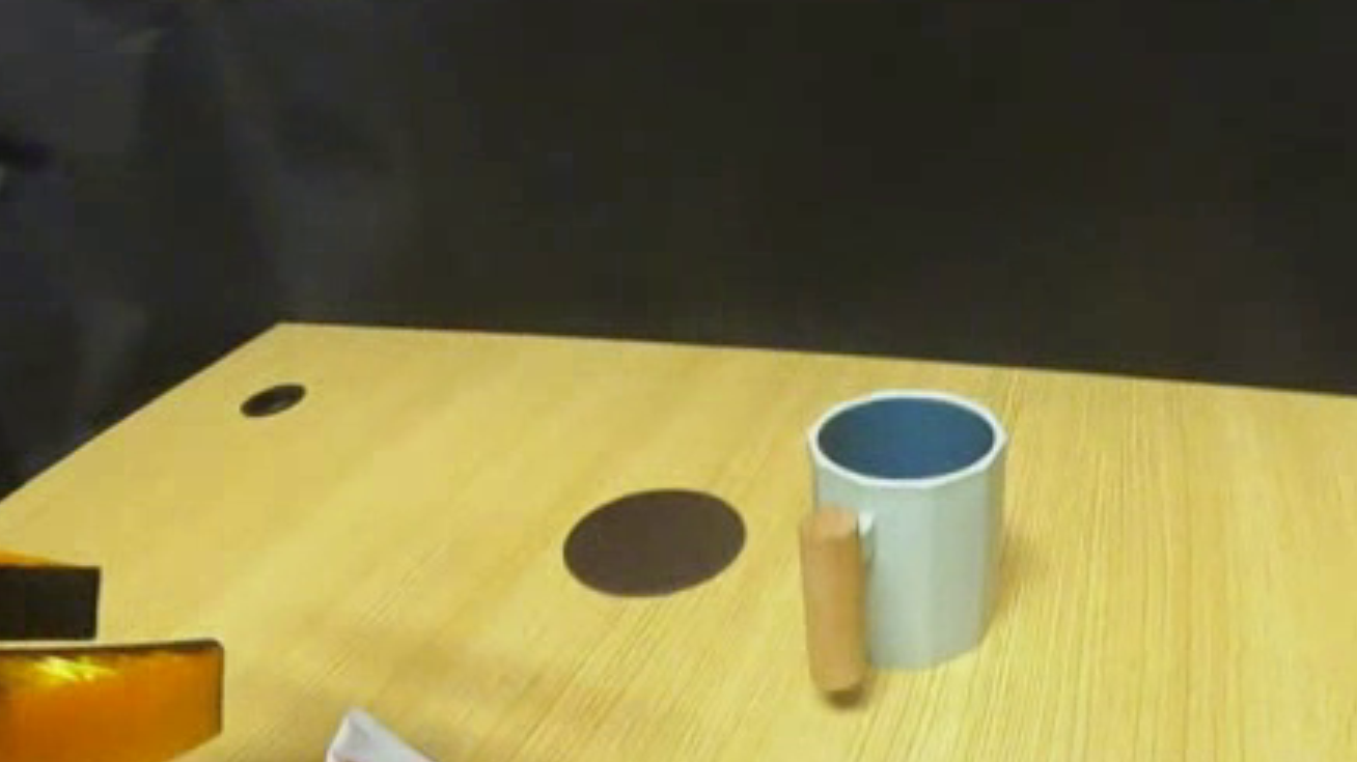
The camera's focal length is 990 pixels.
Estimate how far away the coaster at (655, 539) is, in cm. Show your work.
Physical size: about 8.6 cm
Edges: (564, 544), (745, 544)
Apparent size = 745 - 564 = 181 px
Distance from the camera = focal length * physical size / apparent size = 990 * 8.6 / 181 = 47.0 cm
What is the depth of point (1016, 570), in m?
0.422
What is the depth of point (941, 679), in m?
0.365
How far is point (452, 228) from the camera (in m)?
0.651
